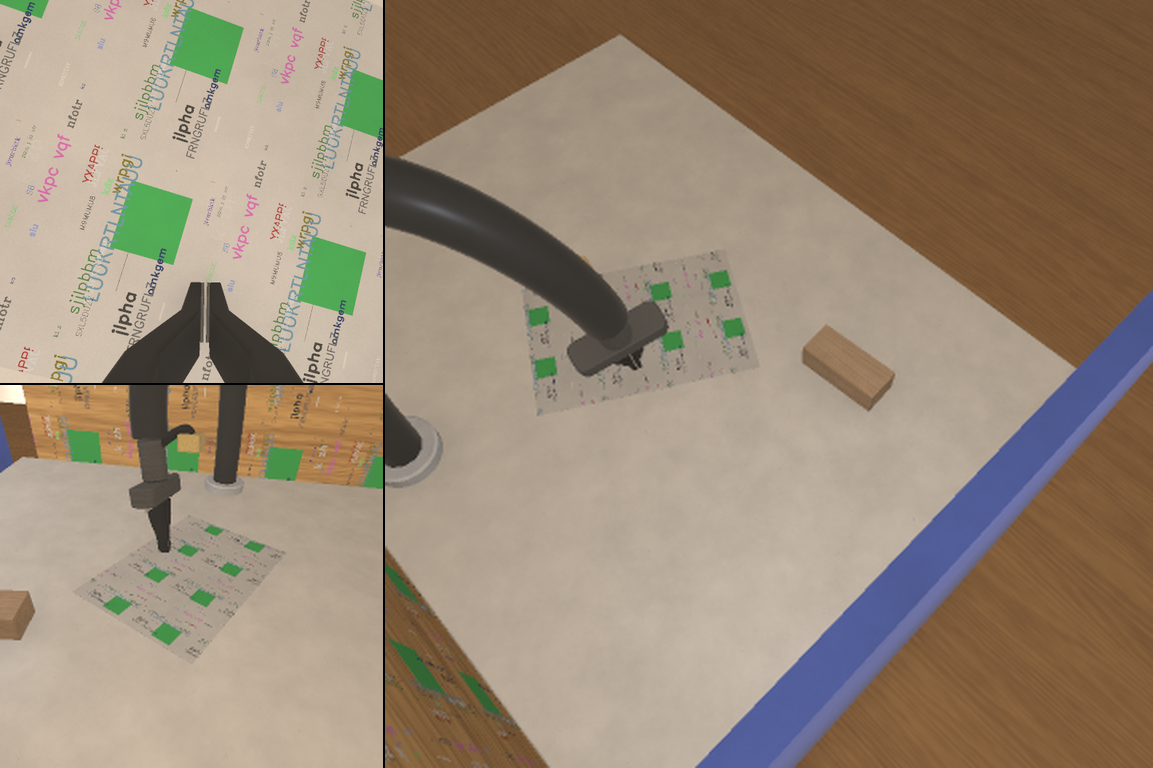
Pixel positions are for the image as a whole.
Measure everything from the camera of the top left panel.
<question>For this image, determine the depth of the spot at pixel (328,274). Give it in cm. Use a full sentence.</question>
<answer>Relative to the camera, the spot at pixel (328,274) sits at a depth of 17.2 cm.</answer>
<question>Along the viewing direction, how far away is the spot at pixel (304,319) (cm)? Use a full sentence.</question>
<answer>From the lens, the spot at pixel (304,319) is about 16.8 cm away.</answer>
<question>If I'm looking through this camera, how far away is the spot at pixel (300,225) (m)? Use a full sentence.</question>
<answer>The range from the camera to the spot at pixel (300,225) is 0.173 m.</answer>
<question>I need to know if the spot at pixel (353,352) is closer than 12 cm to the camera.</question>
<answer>No</answer>
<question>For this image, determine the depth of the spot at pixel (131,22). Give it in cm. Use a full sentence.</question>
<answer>The spot at pixel (131,22) lies at roughly 17.4 cm from the camera.</answer>
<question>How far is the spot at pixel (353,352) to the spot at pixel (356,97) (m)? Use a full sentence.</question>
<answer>From the spot at pixel (353,352) to the spot at pixel (356,97) it is 0.121 m.</answer>
